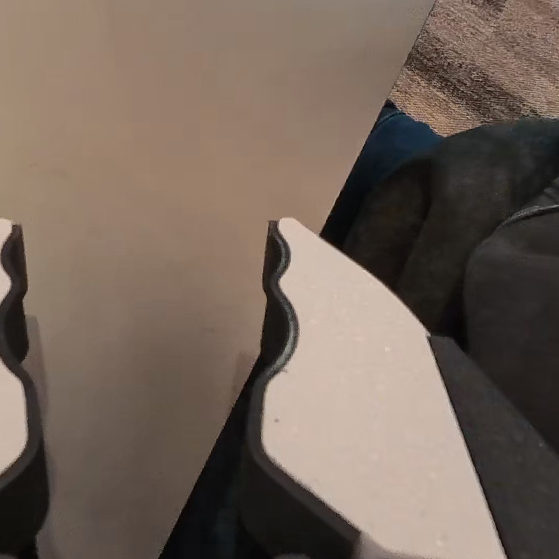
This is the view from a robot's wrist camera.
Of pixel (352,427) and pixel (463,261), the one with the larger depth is pixel (463,261).
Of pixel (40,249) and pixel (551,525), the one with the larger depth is pixel (40,249).
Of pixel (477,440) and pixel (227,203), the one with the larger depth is pixel (227,203).
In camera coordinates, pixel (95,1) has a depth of 20 centimeters.
